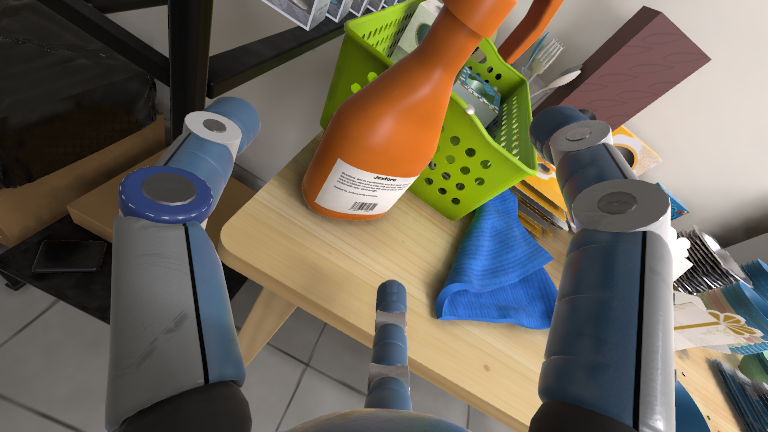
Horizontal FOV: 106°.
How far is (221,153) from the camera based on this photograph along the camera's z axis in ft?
0.29

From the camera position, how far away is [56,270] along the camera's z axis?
0.60 m

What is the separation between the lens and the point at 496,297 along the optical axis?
0.937 ft

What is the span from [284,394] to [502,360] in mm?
751

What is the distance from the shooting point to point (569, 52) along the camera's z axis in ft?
1.79

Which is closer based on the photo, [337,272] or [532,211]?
[337,272]

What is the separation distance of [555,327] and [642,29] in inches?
21.46

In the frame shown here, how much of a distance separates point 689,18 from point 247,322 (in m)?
0.80

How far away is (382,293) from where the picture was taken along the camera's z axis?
17.1 centimetres

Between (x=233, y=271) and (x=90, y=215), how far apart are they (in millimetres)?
318

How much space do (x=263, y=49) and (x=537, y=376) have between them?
1.132ft

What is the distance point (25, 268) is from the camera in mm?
595

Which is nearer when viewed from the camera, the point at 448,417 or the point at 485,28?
the point at 485,28

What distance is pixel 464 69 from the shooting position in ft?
1.47

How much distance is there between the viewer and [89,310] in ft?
1.99

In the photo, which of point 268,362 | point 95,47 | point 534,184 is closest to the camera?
point 534,184

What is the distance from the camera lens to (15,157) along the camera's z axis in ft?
1.72

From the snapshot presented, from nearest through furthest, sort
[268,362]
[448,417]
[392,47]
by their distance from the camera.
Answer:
[392,47]
[268,362]
[448,417]

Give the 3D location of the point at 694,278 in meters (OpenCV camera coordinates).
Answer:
(0.535, 0.108, 0.503)

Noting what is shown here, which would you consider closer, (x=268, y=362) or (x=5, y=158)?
(x=5, y=158)

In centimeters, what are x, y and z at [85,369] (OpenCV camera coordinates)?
(-65.5, 33.7, 64.1)

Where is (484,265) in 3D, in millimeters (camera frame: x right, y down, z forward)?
(101, 50, 294)

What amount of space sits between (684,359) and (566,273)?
563mm
